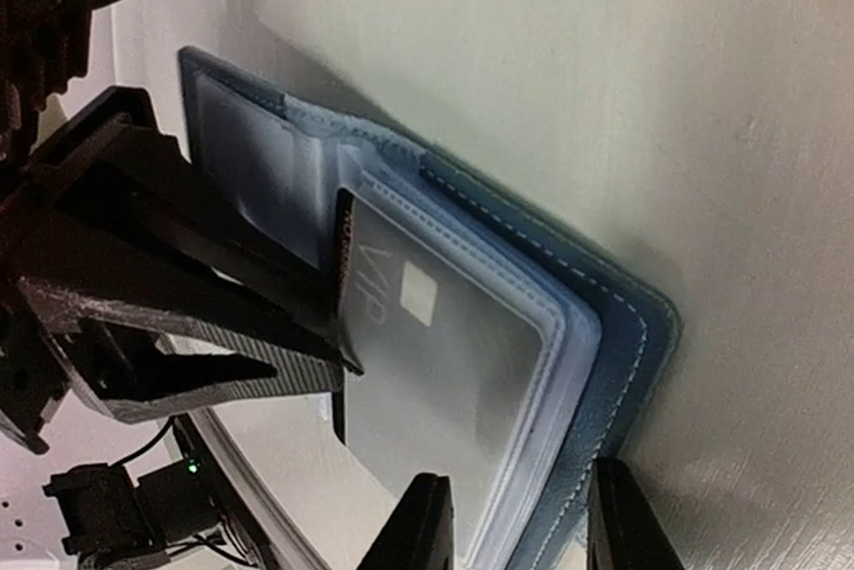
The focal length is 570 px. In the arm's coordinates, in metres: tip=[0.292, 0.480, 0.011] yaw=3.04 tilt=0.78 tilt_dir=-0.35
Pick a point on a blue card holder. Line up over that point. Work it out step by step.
Blue card holder: at (637, 315)
Where the gripper would land: (533, 477)
Error right in the picture ≈ 0.017 m
Error up in the picture ≈ 0.039 m
Picture right, in the arm's axes = (cos(yaw), sin(yaw)) = (cos(3.04), sin(3.04)) = (-0.995, 0.101)
Picture up, in the arm's axes = (-sin(yaw), cos(yaw)) = (-0.101, -0.995)
Move = error right · picture right + error up · picture up = 0.017 · (-0.995, 0.101) + 0.039 · (-0.101, -0.995) = (-0.021, -0.037) m
Target = tip + move = (0.292, 0.480) + (-0.021, -0.037) = (0.271, 0.443) m
Length of the move = √((-0.021)² + (-0.037)²) = 0.043 m
Lined up before moving (within 0.02 m)? 0.043 ≥ 0.02, so no
